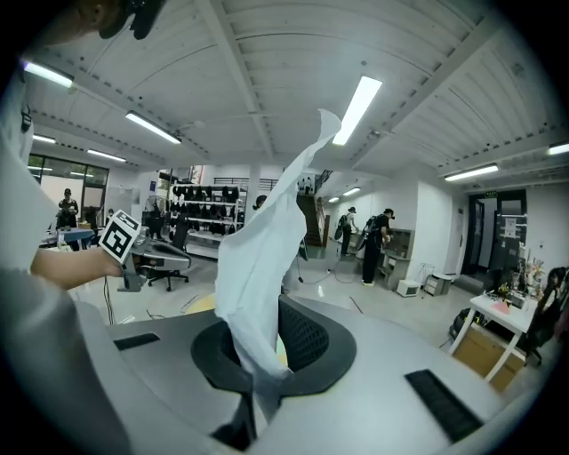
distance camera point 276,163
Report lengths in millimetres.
About 3204 mm.
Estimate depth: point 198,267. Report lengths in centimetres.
About 257.0 cm.
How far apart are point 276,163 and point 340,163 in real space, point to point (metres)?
About 1.608 m.
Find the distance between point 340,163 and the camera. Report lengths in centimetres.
About 301.6 cm.
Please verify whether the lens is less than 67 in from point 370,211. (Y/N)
N.
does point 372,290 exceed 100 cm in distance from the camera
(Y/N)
Y.
